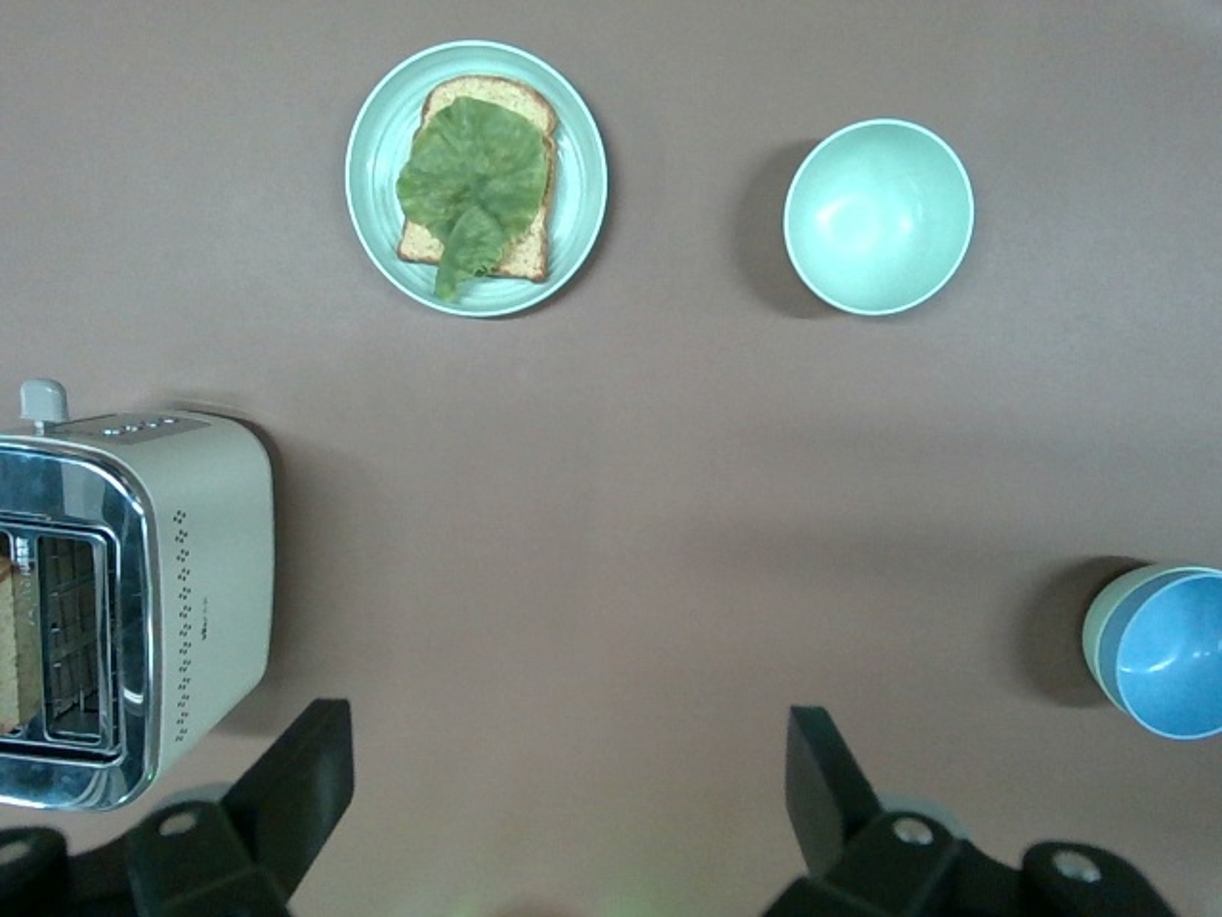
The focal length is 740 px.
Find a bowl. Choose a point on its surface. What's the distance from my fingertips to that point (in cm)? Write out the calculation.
Where the fingertips would meet: pixel (570, 746), depth ≈ 16.4 cm
Bowl: pixel (881, 209), depth ≈ 56.5 cm
Forward = object depth - fingertip depth = 56.5 - 16.4 = 40.1 cm
Right of the fingertips ≈ 21.3 cm
Down from the fingertips ≈ -26.0 cm
Distance = √(forward² + right² + down²) = √(40.1² + 21.3² + (-26.0)²) = 52.3 cm
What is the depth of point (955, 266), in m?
0.531
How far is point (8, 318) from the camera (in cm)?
61.0
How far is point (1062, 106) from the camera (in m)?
0.560
